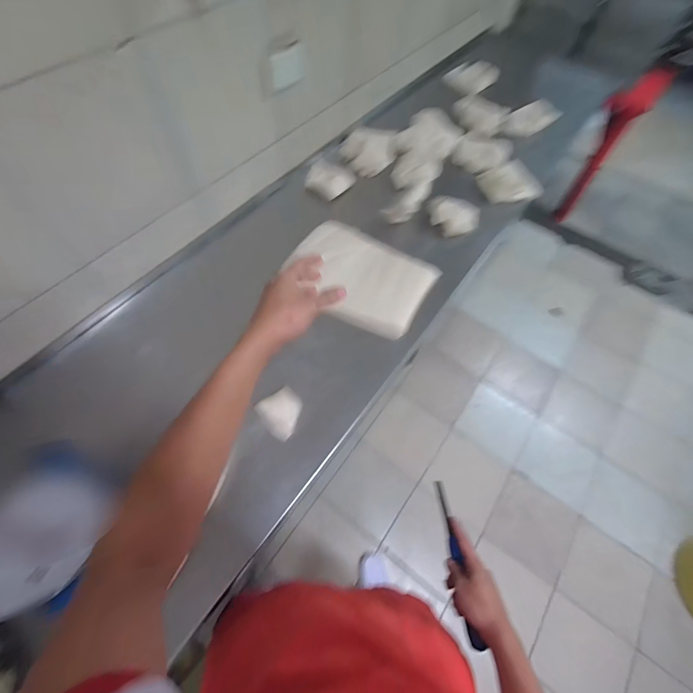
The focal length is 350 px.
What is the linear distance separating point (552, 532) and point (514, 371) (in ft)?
3.006

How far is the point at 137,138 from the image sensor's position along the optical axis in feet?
2.200

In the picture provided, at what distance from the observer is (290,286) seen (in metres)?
0.400

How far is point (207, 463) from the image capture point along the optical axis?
1.118 feet

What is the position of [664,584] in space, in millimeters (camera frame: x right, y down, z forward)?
(1187, 888, 1288)

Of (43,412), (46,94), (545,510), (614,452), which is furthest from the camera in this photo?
(614,452)

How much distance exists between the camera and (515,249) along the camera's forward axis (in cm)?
185.4

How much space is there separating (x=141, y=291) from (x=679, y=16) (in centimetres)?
265.0

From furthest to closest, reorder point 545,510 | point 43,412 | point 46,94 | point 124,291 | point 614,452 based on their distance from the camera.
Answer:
point 614,452 > point 545,510 > point 124,291 > point 43,412 > point 46,94

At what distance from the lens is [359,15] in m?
1.020

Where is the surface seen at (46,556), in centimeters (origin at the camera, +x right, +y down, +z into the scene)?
(-46.7, 32.7, 53.7)

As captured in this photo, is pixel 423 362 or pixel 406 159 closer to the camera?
pixel 406 159

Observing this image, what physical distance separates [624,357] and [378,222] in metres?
1.653

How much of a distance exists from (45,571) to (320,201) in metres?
0.985

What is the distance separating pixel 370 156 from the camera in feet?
3.537

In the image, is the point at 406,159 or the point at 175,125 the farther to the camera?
the point at 406,159

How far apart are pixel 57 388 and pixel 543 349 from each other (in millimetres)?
2030

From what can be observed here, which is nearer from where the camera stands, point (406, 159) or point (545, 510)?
point (406, 159)

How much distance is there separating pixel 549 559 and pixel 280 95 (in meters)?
1.750

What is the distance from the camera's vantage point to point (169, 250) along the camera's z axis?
0.852 metres

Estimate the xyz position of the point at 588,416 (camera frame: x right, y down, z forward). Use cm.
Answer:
(130.3, 37.6, 186.2)

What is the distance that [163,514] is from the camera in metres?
0.295

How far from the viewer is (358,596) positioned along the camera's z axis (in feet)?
1.738
